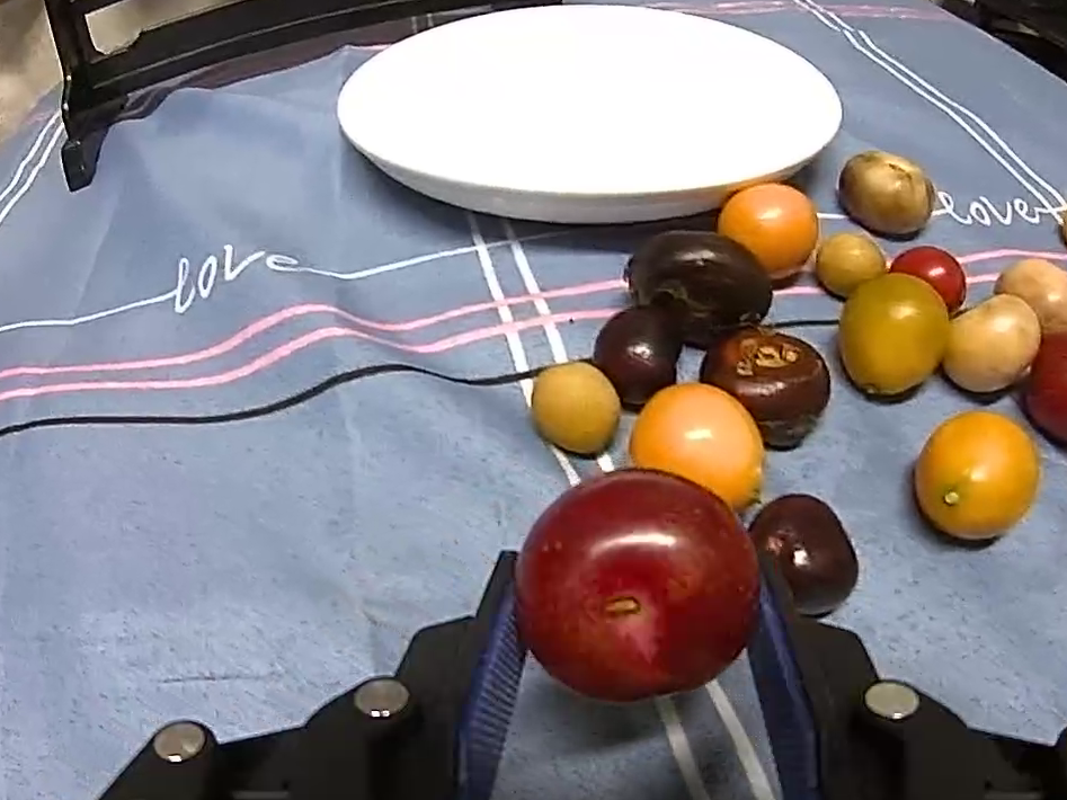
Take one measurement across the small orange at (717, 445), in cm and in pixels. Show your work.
Real size: about 3.5 cm
Edge pixels: (641, 411), (762, 465)
Apparent size = sqrt((762 - 641)^2 + (465 - 411)^2) = 133 px
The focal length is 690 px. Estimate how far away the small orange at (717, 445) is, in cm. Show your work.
Depth = focal length * real size / apparent size = 690 * 3.5 / 133 = 18.2 cm
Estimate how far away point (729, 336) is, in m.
0.221
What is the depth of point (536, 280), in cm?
25.8
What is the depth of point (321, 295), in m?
0.235
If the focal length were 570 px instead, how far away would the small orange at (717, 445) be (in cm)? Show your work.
Depth = focal length * real size / apparent size = 570 * 3.5 / 133 = 15.0 cm
